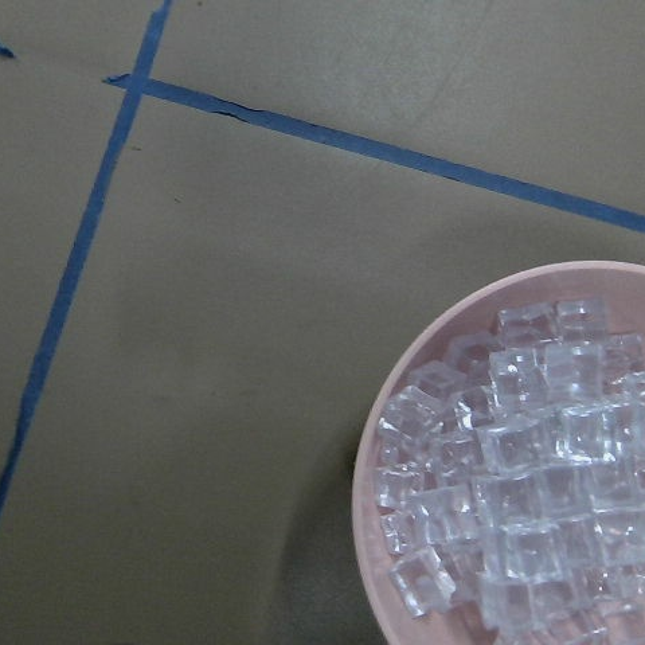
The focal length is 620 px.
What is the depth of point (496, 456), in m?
0.29
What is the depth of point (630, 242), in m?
0.36
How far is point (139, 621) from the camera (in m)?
0.34
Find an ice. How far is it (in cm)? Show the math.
Position in the image: (530, 325)
Edges: (499, 330), (555, 321)
Span in the image = √((555 − 499)² + (330 − 321)²) = 57 px
Physical span ≈ 2.6 cm
Distance from the camera = focal length × physical span / span in the image = 620 × 2.6 / 57 = 28.3 cm
